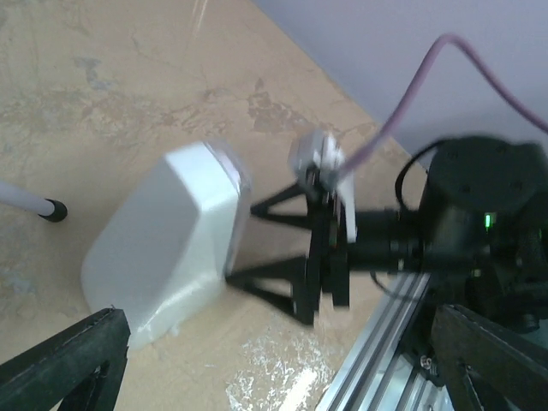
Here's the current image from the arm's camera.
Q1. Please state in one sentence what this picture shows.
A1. The picture shows a black robotic gripper next to a white, box-like object on a scuffed tan surface, seen from a camera mounted on another gripper.

Q2. Compared with pixel 256,318, is the small green light at 488,221 farther from the camera? Yes or no?
A2. No

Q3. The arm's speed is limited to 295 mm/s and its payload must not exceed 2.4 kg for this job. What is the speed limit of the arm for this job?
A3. The arm's speed limit is 295 mm/s.

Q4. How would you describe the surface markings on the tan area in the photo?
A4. Scuffed, with irregular worn patches

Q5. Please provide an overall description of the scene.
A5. A black robotic gripper with open jaws is positioned beside a white, rounded, box-like object on a worn tan surface. A purple cable or tube curves across the upper right, and ridged metallic rails are visible near the bottom. Dark fingers, apparently belonging to the gripper carrying the camera, extend in from the lower corners.

Q6. Seen from the camera, which is farther off, pixel 305,222 or pixel 211,152?
A6. Pixel 305,222

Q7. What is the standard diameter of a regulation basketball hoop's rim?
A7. The rim of a regulation basketball hoop has an inside diameter of 18 inches, or about 46 centimetres.

Q8. From the camera, how far is pixel 447,184?
A8. 19.6 centimeters

